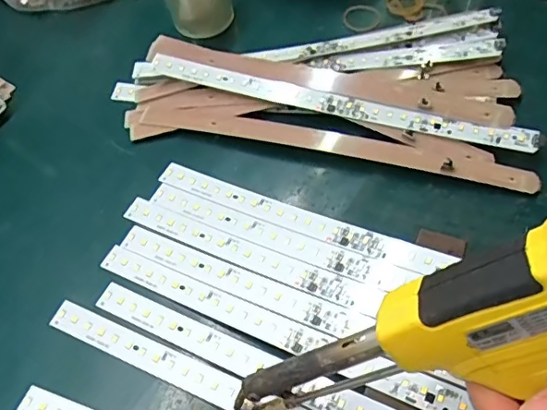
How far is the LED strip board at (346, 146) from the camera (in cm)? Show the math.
Edges: (147, 111), (540, 181)
Real span: about 28.2 cm
Span in pixels = sqrt((540 - 147)^2 + (181 - 111)^2) = 399 px
Focal length: about 540 px
Distance from the camera = focal length * real span / span in pixels = 540 * 28.2 / 399 = 38.2 cm
